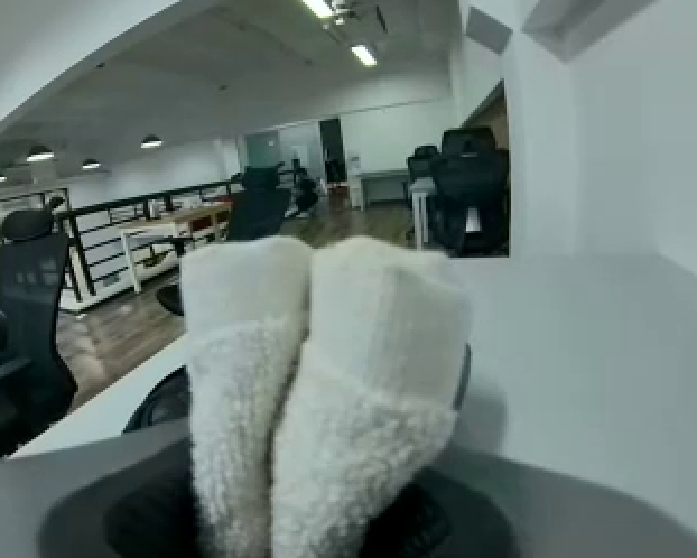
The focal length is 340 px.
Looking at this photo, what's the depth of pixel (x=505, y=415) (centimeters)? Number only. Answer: 34.2
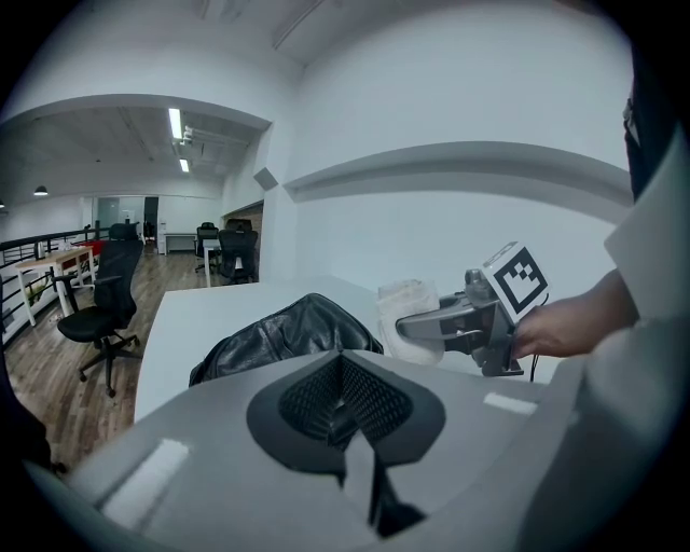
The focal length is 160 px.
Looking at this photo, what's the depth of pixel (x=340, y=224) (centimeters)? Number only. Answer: 113.0
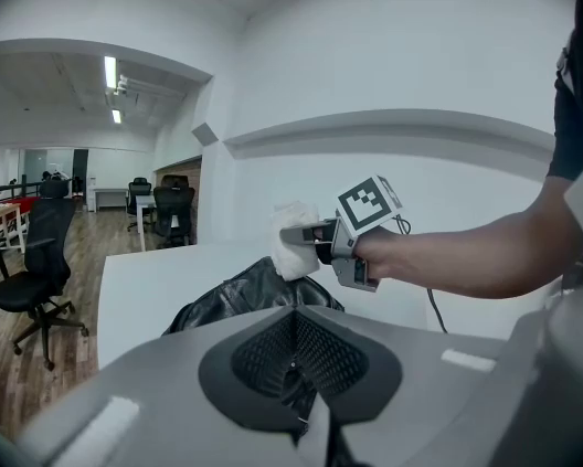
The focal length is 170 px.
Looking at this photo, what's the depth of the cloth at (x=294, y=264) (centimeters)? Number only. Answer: 30.0
